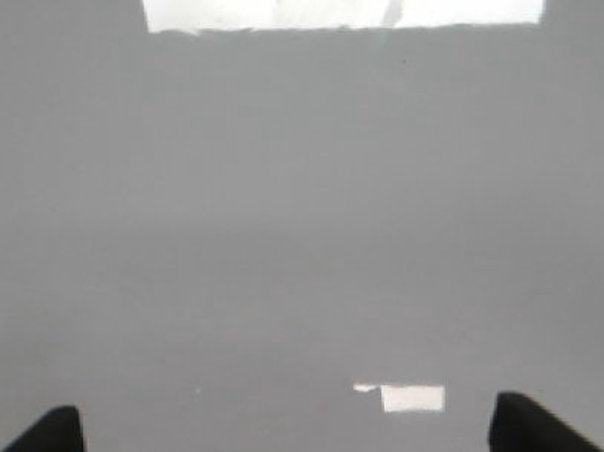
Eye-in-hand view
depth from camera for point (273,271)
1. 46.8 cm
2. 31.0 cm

2. 31.0 cm

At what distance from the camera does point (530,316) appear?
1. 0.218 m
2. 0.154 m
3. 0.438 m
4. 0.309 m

4. 0.309 m

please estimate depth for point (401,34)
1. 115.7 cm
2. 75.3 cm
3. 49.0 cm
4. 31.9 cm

4. 31.9 cm

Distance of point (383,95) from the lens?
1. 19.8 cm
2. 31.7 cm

2. 31.7 cm

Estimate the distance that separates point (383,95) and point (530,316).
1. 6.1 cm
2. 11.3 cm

2. 11.3 cm

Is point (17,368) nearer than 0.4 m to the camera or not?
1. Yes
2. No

1. Yes

